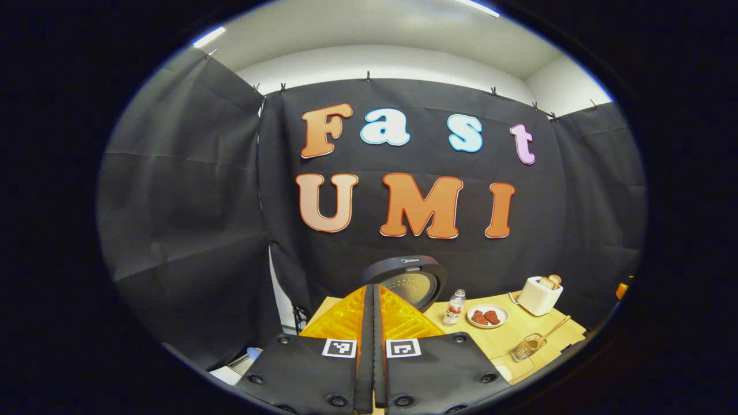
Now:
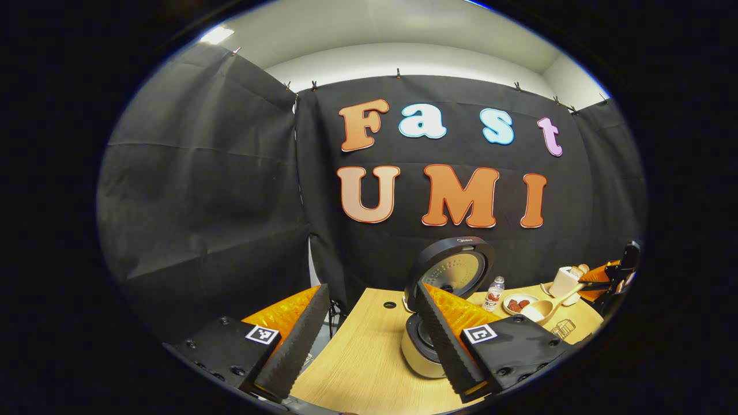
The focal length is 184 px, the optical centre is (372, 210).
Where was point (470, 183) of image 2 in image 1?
[432, 192]
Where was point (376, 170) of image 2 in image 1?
[334, 179]
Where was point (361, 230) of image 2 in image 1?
[320, 239]
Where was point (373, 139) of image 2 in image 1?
[333, 145]
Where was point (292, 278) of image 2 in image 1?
[253, 286]
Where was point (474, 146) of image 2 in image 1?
[438, 153]
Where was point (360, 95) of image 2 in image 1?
[326, 99]
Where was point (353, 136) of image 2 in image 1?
[314, 142]
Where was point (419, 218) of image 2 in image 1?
[377, 228]
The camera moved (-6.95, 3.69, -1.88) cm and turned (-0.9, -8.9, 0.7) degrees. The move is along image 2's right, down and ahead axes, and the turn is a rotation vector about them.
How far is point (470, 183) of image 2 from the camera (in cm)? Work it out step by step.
Same point in image 1: (432, 192)
Lens distortion: too large to triangulate
Estimated depth ≈ 75.3 cm
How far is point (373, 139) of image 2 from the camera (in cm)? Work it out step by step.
Same point in image 1: (333, 145)
Lens distortion: too large to triangulate
Estimated depth ≈ 88.1 cm
